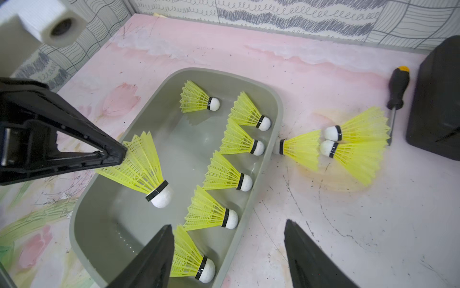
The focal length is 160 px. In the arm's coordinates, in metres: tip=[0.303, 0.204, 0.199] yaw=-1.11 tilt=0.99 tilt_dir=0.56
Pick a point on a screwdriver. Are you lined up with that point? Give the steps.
Screwdriver: pixel (398, 87)
Where the gripper would land, going straight down: (242, 236)
Error right in the picture ≈ 0.290 m
Error up in the picture ≈ 0.222 m
Picture right, in the arm's axes = (cos(yaw), sin(yaw)) = (cos(-1.11), sin(-1.11)) = (0.445, -0.896)
Picture up, in the arm's axes = (-sin(yaw), cos(yaw)) = (0.896, 0.445)
Move = error right × picture right + error up × picture up = 0.290 × (0.445, -0.896) + 0.222 × (0.896, 0.445) = (0.328, -0.161) m
Target = tip + move = (0.303, 0.204) + (0.328, -0.161) = (0.631, 0.043) m
Distance to move = √(0.328² + (-0.161)²) = 0.365 m
Lined up (within 0.02 m)? 0.365 ≥ 0.02, so no
